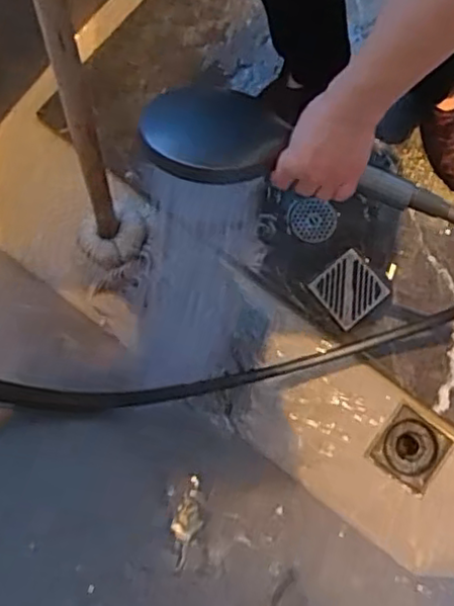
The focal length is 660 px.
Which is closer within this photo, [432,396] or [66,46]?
[66,46]

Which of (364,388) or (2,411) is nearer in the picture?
(2,411)

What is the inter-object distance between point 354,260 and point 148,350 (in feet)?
1.072

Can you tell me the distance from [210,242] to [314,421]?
0.308 meters

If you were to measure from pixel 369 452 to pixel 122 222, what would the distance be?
494 mm

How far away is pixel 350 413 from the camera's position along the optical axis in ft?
3.289

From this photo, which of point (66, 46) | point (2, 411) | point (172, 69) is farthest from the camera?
point (172, 69)

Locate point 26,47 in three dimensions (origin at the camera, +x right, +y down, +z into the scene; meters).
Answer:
(-0.305, -0.394, 1.015)

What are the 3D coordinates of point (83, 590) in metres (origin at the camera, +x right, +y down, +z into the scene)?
(-0.069, 0.141, 0.373)

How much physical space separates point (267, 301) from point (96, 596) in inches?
25.74

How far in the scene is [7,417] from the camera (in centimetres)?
50.5

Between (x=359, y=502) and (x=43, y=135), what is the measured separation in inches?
29.41

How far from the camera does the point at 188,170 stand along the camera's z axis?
1.835 ft

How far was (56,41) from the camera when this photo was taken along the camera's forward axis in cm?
58.9

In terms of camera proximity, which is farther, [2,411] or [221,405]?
[221,405]

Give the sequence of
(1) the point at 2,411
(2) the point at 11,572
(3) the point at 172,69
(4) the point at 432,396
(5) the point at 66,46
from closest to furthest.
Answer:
1. (2) the point at 11,572
2. (1) the point at 2,411
3. (5) the point at 66,46
4. (4) the point at 432,396
5. (3) the point at 172,69

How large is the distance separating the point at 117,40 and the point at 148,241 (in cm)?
36.3

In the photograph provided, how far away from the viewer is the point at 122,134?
106.1 centimetres

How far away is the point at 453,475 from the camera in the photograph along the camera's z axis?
37.96 inches

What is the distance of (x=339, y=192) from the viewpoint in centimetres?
56.6

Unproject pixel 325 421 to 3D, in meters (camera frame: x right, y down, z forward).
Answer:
(0.149, 0.172, 1.004)

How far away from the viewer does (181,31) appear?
1060mm

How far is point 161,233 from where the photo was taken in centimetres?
100.0
